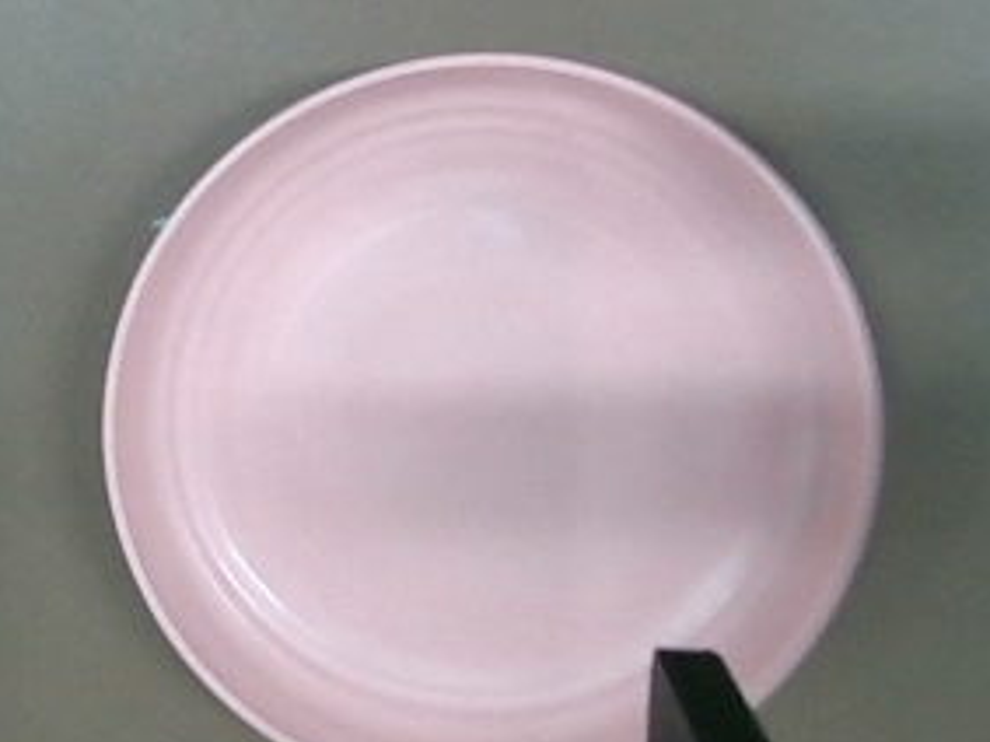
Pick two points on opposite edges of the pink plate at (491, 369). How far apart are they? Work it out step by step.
True size ~ 20.2 cm
Edge pixels: (167, 633), (809, 221)
Size in pixels = sqrt((809 - 167)**2 + (633 - 221)**2) = 763 px
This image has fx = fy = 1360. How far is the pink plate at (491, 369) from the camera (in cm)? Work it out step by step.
Distance from the camera = focal length * true size / size in pixels = 1360 * 20.2 / 763 = 36.0 cm
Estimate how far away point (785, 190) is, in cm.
34.3
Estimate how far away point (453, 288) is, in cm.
36.9
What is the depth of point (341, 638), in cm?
37.9
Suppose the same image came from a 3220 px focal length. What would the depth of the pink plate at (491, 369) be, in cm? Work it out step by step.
Distance from the camera = focal length * true size / size in pixels = 3220 * 20.2 / 763 = 85.2 cm
